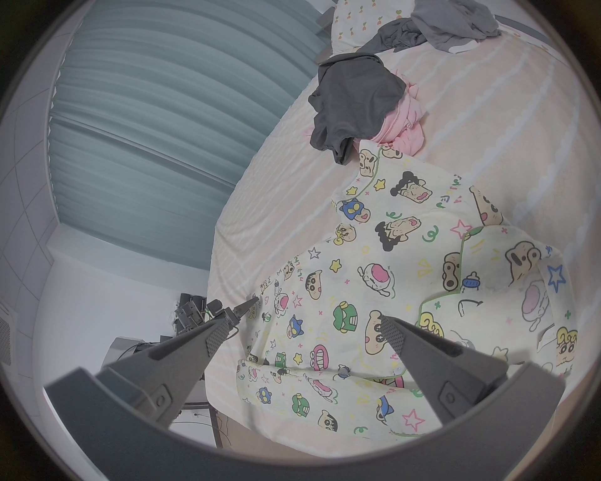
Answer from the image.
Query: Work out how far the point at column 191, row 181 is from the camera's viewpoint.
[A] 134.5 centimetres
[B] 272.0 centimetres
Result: [A] 134.5 centimetres
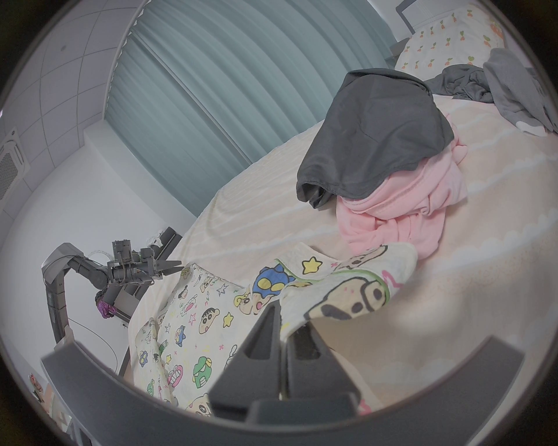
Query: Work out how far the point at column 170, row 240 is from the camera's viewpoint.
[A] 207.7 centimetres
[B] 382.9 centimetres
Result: [A] 207.7 centimetres
